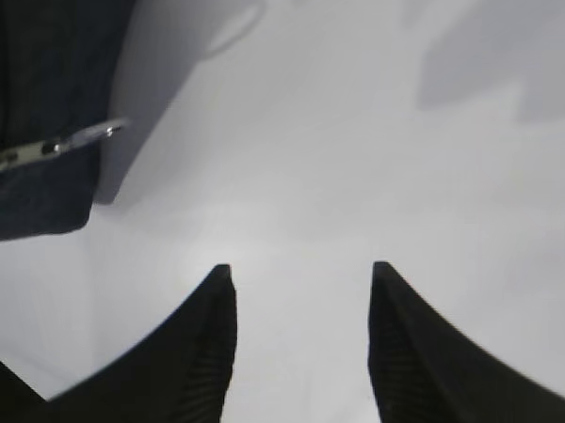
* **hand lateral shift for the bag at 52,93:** 0.089 metres left.
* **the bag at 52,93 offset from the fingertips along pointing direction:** 0.075 metres.
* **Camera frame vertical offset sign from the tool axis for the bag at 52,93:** Up.
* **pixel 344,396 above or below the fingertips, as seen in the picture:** Below.
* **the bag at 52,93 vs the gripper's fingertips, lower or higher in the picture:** Higher.
